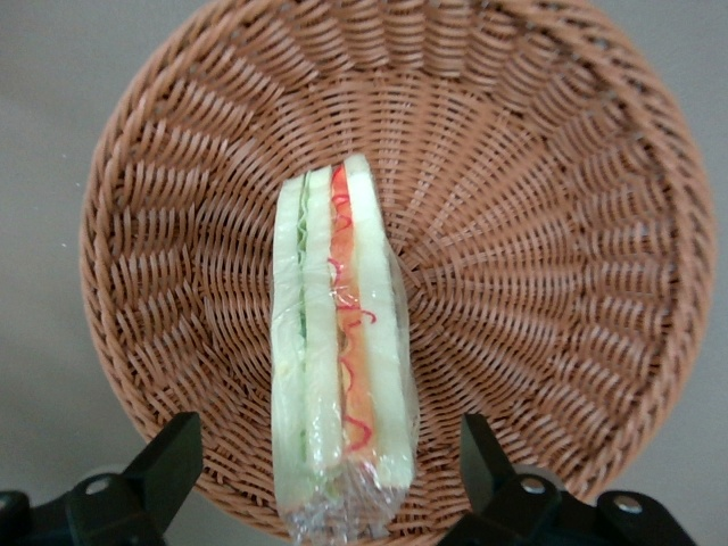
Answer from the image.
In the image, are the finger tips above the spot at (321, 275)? no
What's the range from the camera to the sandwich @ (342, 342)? 16.6 cm
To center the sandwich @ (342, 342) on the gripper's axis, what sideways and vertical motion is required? 0.3 cm right and 2.7 cm up
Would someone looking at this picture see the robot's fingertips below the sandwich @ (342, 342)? yes
